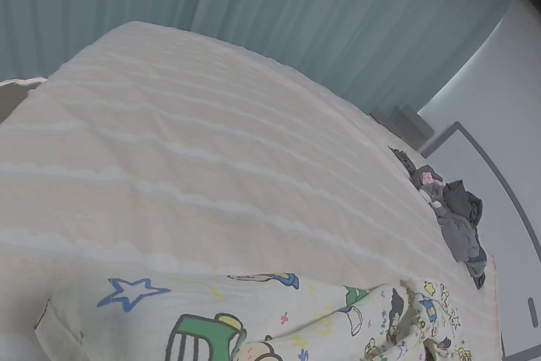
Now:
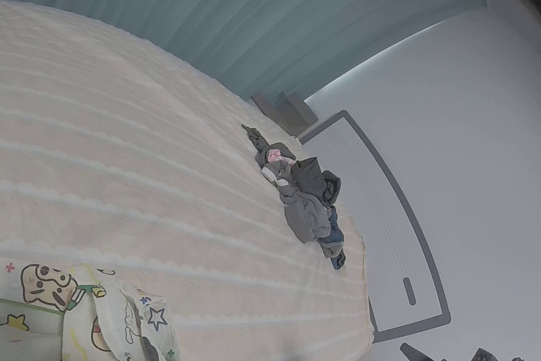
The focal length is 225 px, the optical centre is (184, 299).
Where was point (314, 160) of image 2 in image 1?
[460, 183]
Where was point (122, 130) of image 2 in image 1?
[348, 157]
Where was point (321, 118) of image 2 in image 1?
[438, 131]
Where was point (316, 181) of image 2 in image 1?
[463, 203]
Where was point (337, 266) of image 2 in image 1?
[478, 286]
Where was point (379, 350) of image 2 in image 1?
out of view
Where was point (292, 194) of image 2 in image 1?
[445, 215]
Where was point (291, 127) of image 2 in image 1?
[411, 141]
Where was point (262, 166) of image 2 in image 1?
[418, 188]
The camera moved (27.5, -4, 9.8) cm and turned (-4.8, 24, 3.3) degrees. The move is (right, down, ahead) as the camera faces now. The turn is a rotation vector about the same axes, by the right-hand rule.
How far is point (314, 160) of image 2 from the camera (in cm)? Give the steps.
In image 1: (460, 183)
Lens distortion: too large to triangulate
Estimated depth ≈ 60.4 cm
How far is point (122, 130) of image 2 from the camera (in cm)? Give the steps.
In image 1: (348, 157)
Lens distortion: too large to triangulate
Estimated depth ≈ 34.6 cm
